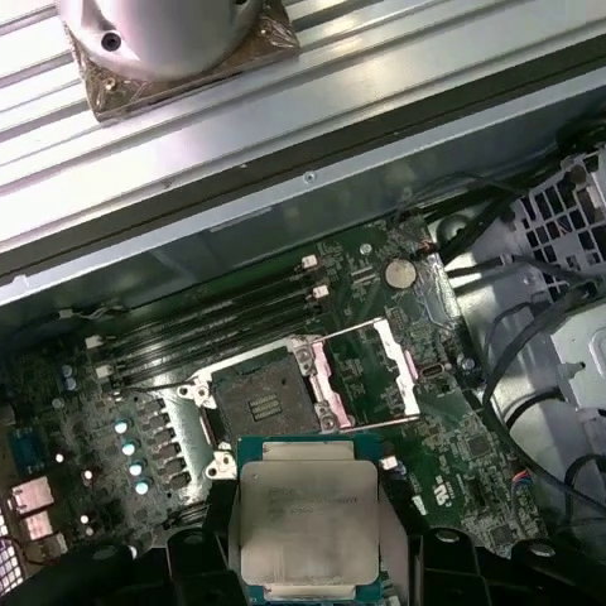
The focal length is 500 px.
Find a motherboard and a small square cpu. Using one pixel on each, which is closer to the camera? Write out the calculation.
Motherboard: at (337, 335), depth ≈ 33.1 cm
Small square cpu: at (309, 489), depth ≈ 15.5 cm
Compare the depths: 15.5 < 33.1
Answer: small square cpu
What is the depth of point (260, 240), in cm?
28.7
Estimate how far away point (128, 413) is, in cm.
33.0
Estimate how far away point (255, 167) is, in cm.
18.8
